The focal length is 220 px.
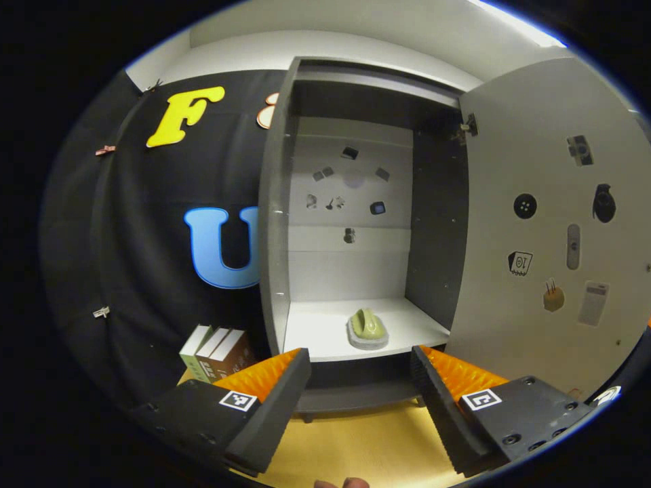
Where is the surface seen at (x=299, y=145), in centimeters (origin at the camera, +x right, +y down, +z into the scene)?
(-8.7, -33.0, 58.2)

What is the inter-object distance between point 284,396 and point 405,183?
2.234 feet

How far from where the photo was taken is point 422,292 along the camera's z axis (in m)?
0.534

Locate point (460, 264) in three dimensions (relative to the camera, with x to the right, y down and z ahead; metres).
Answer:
(0.278, 0.049, 0.383)

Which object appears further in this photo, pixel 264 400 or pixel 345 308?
pixel 345 308

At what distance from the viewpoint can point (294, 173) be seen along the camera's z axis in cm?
59.2

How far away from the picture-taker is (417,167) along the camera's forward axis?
580 mm

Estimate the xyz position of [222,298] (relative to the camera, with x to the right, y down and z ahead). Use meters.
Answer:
(-0.376, 0.217, 0.699)

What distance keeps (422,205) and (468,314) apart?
36.2cm

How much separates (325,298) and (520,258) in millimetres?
525

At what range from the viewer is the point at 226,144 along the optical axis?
2.106 feet

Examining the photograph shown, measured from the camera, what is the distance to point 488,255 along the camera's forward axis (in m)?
0.293

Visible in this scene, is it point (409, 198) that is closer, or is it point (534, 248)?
point (534, 248)

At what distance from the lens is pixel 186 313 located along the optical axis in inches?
26.26

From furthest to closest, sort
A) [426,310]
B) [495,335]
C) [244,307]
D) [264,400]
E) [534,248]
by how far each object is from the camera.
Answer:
1. [244,307]
2. [426,310]
3. [495,335]
4. [534,248]
5. [264,400]

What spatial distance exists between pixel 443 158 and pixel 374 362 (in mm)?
670

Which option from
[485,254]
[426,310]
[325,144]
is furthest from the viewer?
[325,144]

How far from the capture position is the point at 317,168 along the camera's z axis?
59.9cm

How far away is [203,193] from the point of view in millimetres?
648

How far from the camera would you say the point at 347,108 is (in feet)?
1.576

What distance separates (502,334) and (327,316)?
0.394m

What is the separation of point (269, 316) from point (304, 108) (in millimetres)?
576

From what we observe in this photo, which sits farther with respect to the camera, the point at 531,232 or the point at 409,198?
the point at 409,198
